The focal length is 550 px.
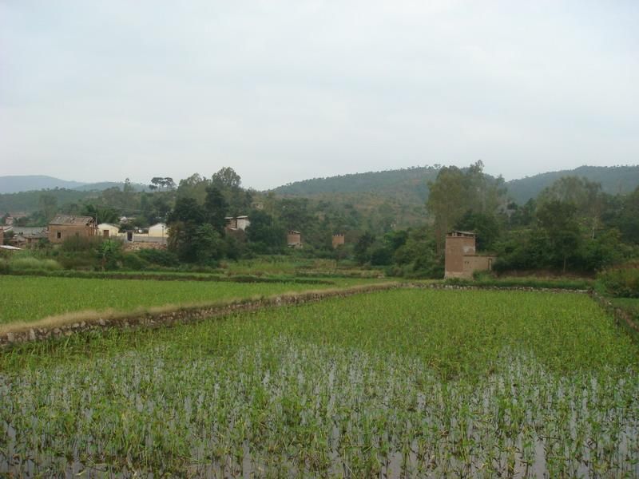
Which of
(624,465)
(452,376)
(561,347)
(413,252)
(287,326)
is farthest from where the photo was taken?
(413,252)

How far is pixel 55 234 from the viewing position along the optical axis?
150 ft

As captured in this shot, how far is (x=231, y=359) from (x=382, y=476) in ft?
16.4

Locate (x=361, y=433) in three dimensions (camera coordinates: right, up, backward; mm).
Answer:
(464, -2144, -6090)

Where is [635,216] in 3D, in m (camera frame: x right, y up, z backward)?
(25.59, 1.84, -44.56)

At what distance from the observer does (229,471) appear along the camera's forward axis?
5207 mm

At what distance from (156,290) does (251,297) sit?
5.49m

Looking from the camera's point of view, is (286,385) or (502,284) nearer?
(286,385)

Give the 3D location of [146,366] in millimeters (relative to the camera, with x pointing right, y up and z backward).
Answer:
(-2891, -2116, -9195)

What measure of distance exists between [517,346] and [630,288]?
48.9ft

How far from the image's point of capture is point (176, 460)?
5316 millimetres

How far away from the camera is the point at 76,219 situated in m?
46.9

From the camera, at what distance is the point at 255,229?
53625 mm

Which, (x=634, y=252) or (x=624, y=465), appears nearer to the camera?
(x=624, y=465)

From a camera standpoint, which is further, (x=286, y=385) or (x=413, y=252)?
(x=413, y=252)

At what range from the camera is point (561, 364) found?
386 inches

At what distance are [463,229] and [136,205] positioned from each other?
4938cm

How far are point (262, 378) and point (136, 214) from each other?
65.4m

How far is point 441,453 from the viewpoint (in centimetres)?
572

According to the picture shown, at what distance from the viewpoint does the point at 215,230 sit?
148ft

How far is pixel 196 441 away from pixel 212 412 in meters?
0.82

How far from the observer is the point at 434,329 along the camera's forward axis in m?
13.8

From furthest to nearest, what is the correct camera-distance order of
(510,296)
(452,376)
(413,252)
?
(413,252) → (510,296) → (452,376)
